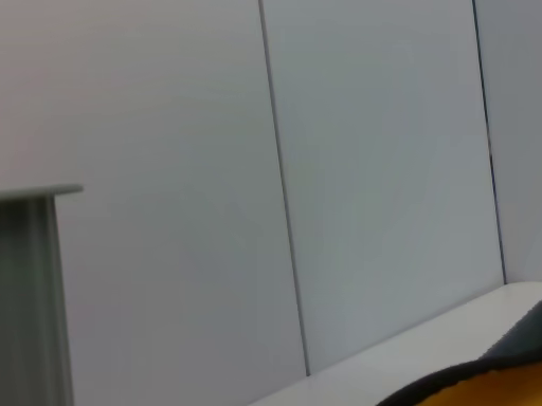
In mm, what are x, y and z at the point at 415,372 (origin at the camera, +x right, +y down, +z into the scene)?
(145, 171, 667)

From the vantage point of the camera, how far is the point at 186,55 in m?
0.567

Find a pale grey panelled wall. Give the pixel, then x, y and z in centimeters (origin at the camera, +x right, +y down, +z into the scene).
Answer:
(172, 92), at (-8.6, -9.7, 55.8)

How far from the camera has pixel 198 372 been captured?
587 mm

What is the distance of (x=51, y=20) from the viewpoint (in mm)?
485

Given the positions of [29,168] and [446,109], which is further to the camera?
[446,109]

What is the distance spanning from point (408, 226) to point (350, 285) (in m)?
0.118

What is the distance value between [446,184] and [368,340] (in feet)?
0.757

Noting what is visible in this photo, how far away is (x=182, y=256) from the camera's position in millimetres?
571

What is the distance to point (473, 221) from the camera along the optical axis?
2.880 feet

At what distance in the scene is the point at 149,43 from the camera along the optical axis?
542 mm

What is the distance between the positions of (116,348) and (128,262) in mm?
71

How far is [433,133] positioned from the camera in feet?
2.670

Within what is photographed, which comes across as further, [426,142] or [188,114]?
[426,142]

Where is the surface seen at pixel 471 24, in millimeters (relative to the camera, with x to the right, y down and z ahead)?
(265, -237, 872)

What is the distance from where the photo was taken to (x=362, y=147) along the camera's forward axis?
72.6cm

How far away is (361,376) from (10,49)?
1.491 feet

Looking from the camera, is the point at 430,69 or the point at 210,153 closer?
the point at 210,153
